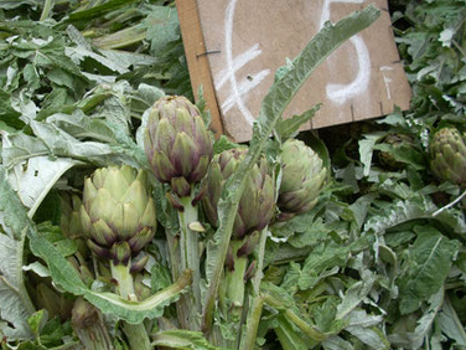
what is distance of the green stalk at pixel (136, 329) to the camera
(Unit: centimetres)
77.1 centimetres.
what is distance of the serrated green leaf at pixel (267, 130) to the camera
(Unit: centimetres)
78.0 centimetres.
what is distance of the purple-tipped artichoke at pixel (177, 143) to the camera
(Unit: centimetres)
77.4 centimetres.
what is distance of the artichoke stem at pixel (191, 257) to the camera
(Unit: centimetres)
80.6 centimetres.
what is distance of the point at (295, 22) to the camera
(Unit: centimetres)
113.4 centimetres.
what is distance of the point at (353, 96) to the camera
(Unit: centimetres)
118.5 centimetres.
